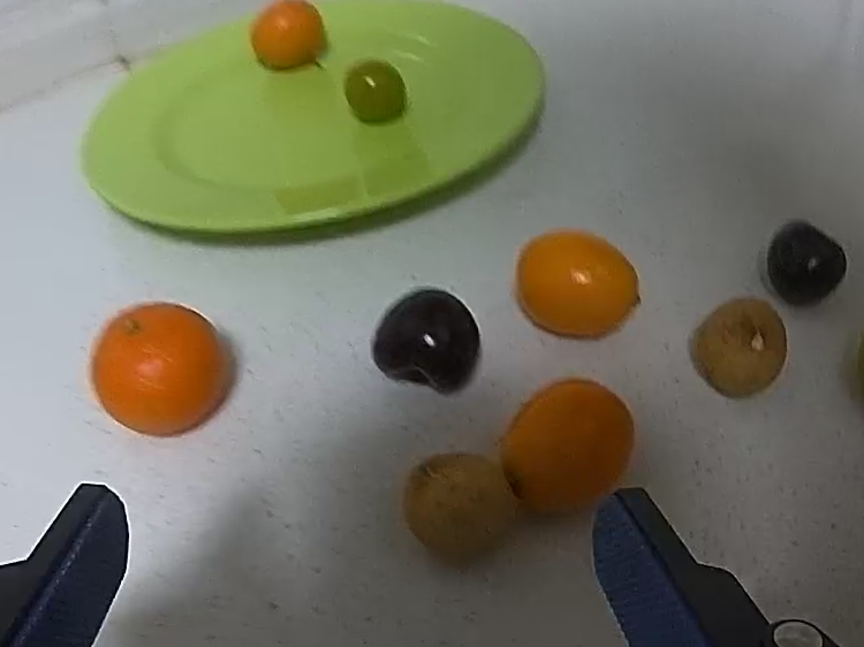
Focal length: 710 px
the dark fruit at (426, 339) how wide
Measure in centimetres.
Close to 2.9 centimetres.
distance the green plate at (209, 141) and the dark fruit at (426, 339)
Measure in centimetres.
It's about 18.0 centimetres.
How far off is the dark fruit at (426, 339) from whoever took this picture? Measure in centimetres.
19.2 centimetres from the camera.
